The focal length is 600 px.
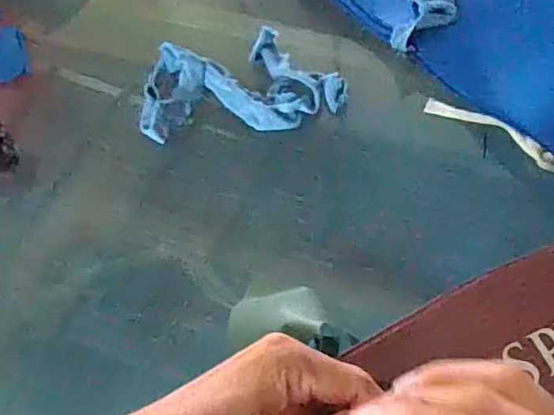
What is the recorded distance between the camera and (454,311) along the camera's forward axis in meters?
0.333

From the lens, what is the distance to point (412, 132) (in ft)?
2.051

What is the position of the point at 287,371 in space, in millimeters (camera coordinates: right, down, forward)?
(6, 76, 274)

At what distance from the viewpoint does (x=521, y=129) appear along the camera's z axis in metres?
0.592

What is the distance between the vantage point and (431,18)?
2.126 feet

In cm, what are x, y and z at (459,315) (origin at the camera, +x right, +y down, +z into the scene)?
(10.5, 6.2, 33.1)

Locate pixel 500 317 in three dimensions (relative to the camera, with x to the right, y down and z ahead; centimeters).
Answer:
(12.7, 6.3, 32.6)

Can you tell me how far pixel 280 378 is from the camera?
27.2 cm

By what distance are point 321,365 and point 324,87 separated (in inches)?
16.40

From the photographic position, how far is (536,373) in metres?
0.307

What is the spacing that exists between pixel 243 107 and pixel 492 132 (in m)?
0.260

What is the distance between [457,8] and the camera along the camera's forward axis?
653mm

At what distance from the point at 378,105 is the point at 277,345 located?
16.39 inches

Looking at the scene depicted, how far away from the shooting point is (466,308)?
332mm

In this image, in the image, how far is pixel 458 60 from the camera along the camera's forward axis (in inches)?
25.15
